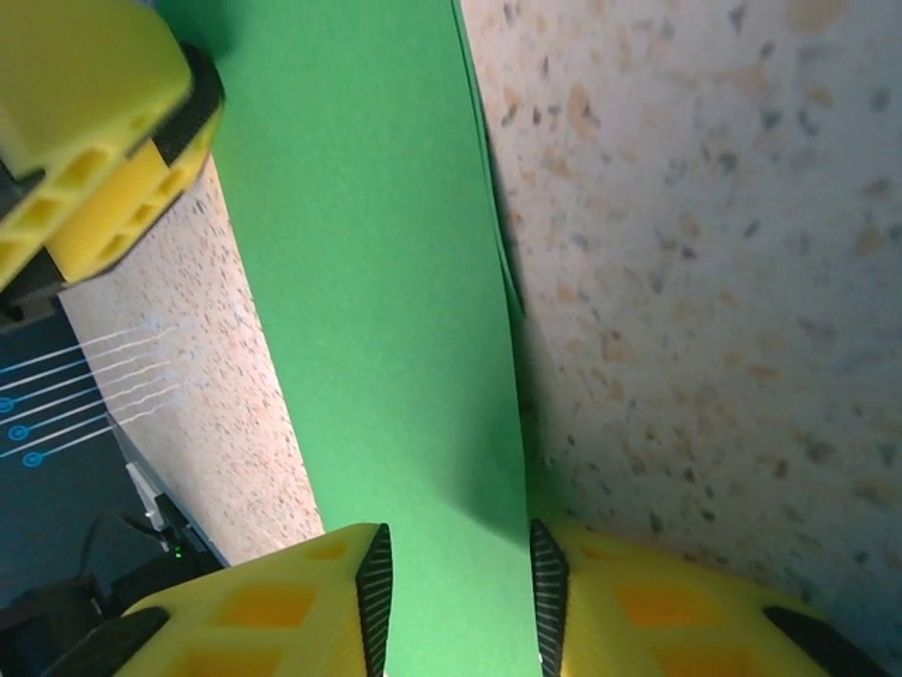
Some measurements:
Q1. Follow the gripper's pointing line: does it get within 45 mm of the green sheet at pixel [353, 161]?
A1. no

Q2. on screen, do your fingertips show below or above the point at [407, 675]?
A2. above

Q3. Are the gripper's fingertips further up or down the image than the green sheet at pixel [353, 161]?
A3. down

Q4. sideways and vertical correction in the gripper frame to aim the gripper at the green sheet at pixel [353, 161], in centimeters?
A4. left 2.0 and up 5.8

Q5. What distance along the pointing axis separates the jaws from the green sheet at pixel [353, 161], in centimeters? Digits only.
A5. 3.7

